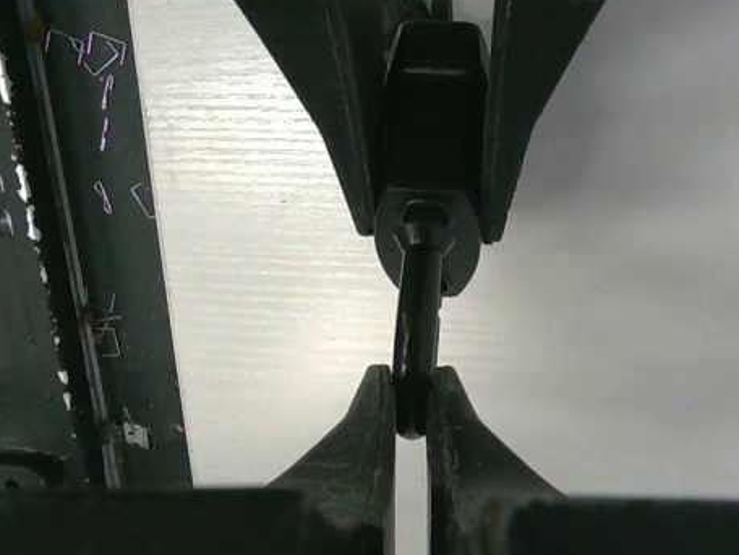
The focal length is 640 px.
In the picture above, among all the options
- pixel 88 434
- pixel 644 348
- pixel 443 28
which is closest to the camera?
pixel 443 28

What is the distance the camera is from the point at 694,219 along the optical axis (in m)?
0.198

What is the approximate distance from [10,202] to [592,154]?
20.0cm

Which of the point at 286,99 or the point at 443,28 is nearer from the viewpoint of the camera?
the point at 443,28

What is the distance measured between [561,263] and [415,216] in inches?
3.51

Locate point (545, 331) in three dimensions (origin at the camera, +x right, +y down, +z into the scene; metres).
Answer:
(0.061, 0.019, 0.217)

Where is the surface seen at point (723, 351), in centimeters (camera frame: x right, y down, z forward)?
(12.2, 2.5, 20.9)

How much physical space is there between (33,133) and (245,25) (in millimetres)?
89

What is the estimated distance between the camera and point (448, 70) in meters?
0.144

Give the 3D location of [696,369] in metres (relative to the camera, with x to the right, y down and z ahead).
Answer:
(0.115, 0.032, 0.213)

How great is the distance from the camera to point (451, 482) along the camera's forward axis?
0.078 m

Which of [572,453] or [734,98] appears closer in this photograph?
[734,98]

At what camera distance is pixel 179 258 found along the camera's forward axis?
23.2 centimetres

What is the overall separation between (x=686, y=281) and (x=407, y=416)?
140mm

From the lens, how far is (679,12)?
0.595 ft

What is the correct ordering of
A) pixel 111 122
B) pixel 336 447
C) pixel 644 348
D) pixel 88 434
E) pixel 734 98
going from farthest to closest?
pixel 88 434 > pixel 111 122 > pixel 644 348 > pixel 734 98 > pixel 336 447

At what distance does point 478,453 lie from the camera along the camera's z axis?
0.292 feet

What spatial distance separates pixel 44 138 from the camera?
238 mm

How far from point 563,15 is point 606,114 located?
107 millimetres

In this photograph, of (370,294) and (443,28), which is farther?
(370,294)

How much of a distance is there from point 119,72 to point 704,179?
20.1cm

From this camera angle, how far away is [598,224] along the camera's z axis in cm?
20.3

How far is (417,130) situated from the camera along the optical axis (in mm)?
141
